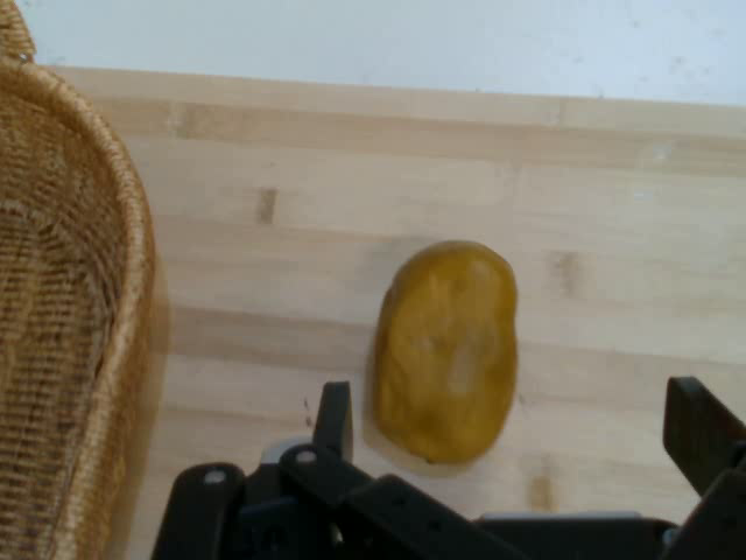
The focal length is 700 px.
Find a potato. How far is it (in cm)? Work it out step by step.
Location: (447, 356)
Edges: (442, 461), (448, 242)
Size in the image = sqrt((448 - 442)^2 + (461 - 242)^2) = 219 px
True size ≈ 9.0 cm
Depth = focal length * true size / size in the image = 700 * 9.0 / 219 = 28.8 cm
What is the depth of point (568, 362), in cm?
31.6
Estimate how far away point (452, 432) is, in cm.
26.7
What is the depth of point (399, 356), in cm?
27.2
